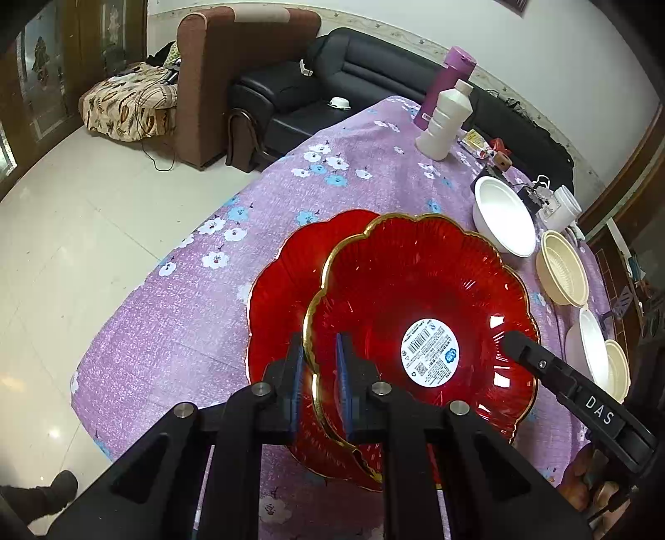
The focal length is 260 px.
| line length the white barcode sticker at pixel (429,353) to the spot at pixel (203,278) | 16.9 cm |
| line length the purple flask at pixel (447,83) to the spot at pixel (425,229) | 46.0 cm |
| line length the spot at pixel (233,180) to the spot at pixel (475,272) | 138.9 cm |
